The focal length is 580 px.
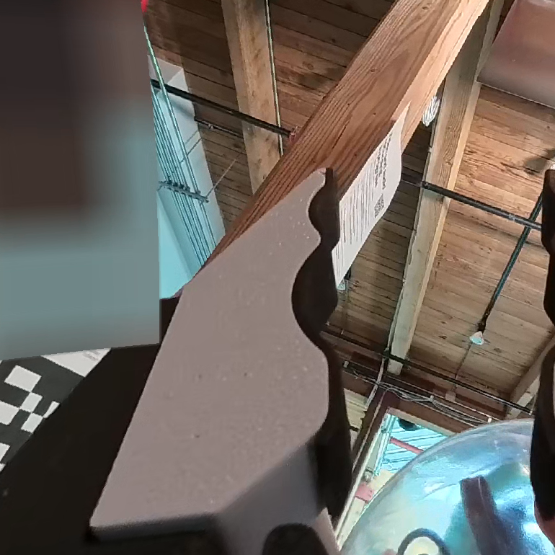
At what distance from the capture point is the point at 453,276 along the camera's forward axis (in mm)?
4449

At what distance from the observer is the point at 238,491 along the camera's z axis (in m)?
0.070

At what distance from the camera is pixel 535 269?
385.7cm

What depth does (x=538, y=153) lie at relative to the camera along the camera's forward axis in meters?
3.001
